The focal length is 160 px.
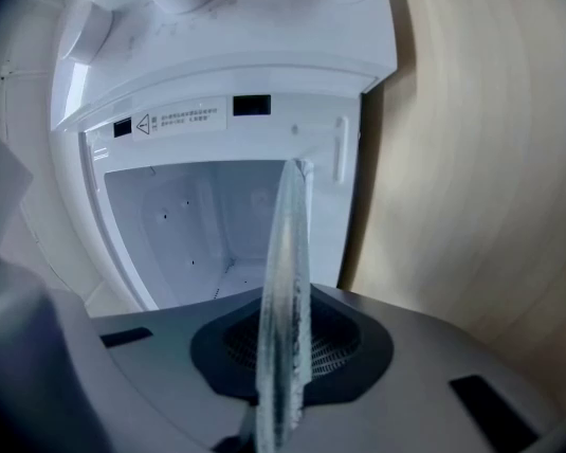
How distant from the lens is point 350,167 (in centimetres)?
8.9

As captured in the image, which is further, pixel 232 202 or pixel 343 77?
pixel 232 202

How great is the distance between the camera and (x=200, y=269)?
0.31 m

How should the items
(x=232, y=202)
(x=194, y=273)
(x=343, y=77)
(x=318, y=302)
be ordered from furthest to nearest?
(x=232, y=202), (x=194, y=273), (x=318, y=302), (x=343, y=77)

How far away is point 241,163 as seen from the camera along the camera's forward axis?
1.022 feet

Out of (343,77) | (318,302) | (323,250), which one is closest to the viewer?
(343,77)

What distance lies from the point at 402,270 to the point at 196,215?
0.33m

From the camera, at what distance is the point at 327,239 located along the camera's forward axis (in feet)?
0.38

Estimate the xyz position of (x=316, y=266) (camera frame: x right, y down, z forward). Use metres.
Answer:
(0.027, 0.033, 0.129)

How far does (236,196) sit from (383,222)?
315mm

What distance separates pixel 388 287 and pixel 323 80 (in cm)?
13.1

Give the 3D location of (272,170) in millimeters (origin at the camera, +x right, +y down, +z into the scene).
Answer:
(-24, -117, 325)

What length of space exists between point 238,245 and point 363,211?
1.161ft

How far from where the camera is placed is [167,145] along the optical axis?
86 millimetres

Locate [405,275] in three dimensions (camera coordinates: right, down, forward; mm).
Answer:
(71, 31, 77)

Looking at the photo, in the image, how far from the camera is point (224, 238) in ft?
1.31

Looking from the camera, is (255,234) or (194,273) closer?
(194,273)

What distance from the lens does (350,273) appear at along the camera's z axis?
0.15 m

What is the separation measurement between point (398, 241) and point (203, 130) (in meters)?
0.14

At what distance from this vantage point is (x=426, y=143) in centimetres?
5.1

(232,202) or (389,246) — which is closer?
(389,246)

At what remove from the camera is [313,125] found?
0.258 ft

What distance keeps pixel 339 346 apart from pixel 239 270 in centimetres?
37.9
